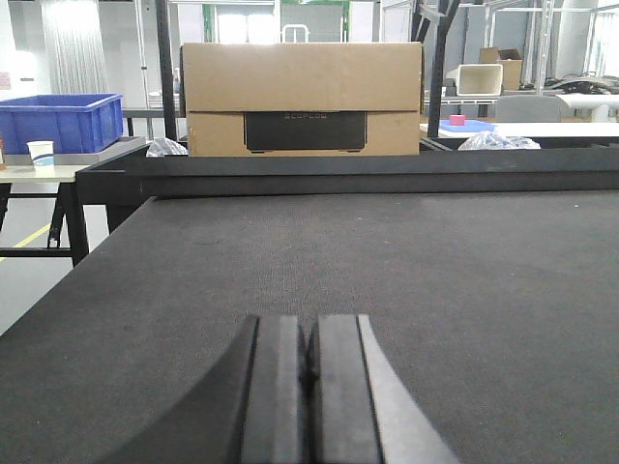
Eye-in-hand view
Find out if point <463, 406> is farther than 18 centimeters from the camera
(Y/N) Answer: Y.
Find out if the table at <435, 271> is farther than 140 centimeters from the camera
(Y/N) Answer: N.
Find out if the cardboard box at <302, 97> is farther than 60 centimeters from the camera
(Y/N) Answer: Y.
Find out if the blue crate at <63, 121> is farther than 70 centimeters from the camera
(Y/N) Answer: Y.
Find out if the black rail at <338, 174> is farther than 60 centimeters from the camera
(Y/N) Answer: Y.
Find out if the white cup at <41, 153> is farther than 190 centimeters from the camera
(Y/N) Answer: N.
